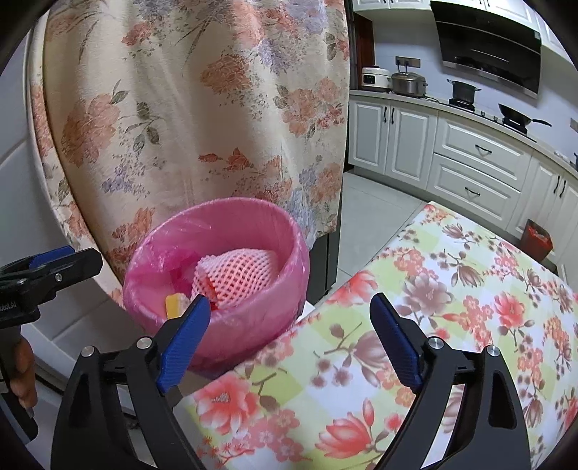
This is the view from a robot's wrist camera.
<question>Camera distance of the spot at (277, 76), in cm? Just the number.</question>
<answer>34.7</answer>
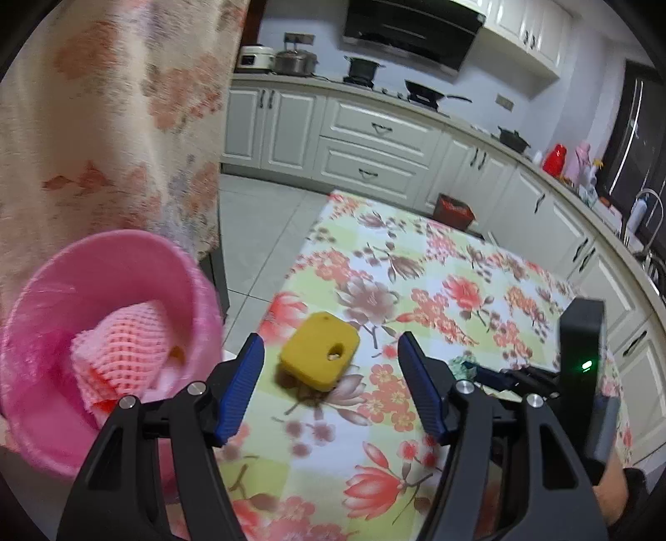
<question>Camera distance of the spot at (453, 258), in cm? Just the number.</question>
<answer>41.5</answer>
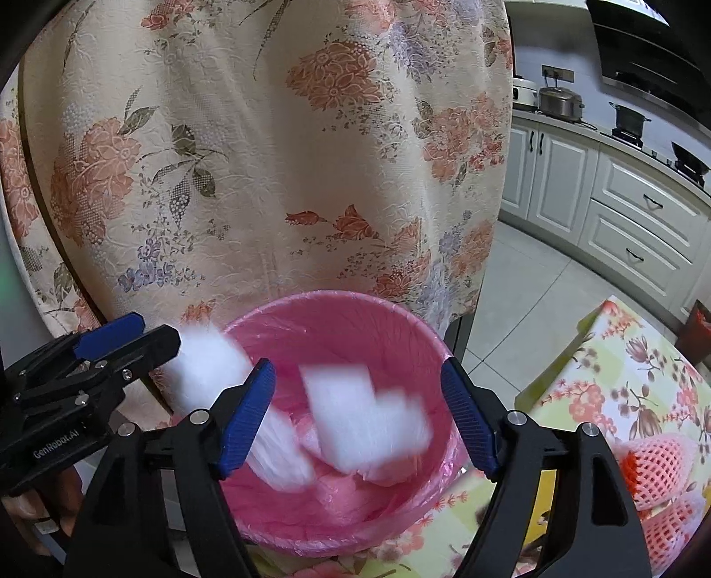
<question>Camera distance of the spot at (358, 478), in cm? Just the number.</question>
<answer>30.5</answer>
